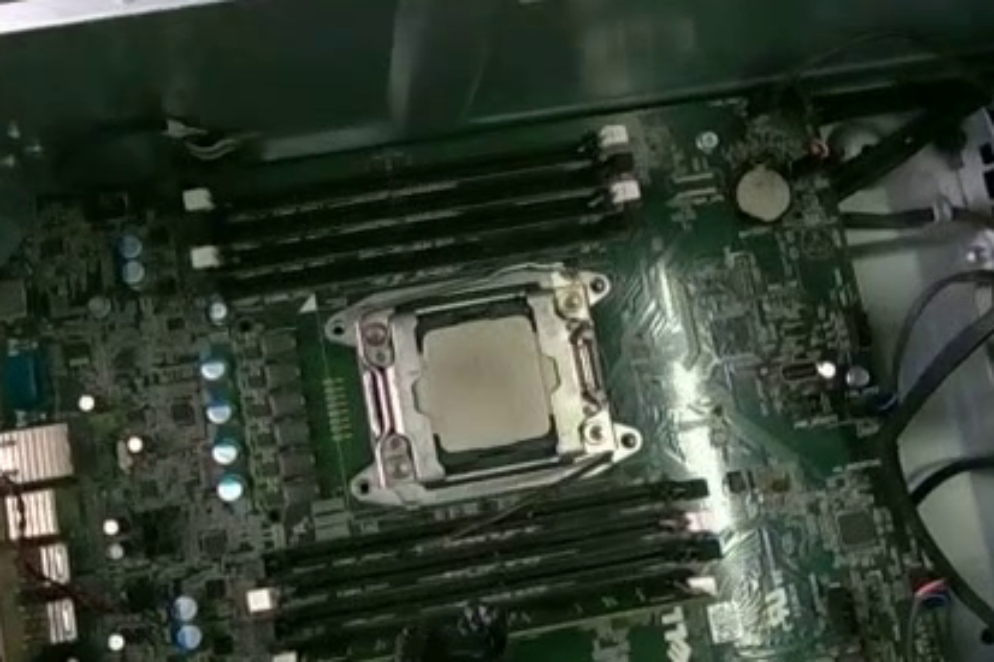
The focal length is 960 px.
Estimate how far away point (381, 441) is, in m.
0.330
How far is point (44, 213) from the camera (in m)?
0.342
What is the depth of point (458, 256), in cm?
34.3
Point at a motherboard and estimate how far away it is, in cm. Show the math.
Pixel: (540, 374)
Edge pixels: (33, 555), (876, 464)
Apparent size = sqrt((876 - 33)**2 + (555 - 464)**2) = 848 px
Actual size ~ 29.3 cm
Distance from the camera = focal length * actual size / apparent size = 960 * 29.3 / 848 = 33.2 cm
